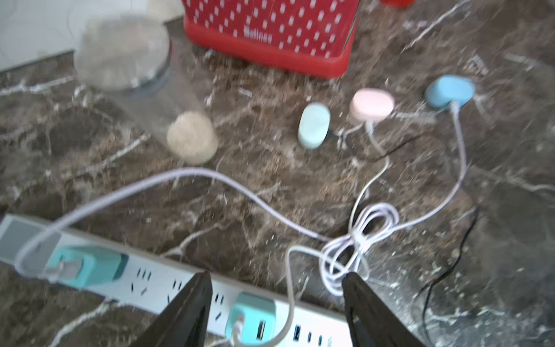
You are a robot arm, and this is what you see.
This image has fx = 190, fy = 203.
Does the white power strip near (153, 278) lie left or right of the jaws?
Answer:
left
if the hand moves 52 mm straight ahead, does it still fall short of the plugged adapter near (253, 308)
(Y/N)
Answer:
N
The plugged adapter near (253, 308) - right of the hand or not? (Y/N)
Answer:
N
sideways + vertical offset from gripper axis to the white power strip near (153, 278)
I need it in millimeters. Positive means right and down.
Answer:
[-131, 102]
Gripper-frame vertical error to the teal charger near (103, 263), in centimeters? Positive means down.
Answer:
6.5
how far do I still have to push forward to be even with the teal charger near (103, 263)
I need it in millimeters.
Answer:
65
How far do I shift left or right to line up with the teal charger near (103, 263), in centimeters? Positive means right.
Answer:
-16.2
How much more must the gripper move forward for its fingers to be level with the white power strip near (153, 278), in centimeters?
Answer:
7.7
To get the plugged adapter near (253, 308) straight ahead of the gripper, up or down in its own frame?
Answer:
down
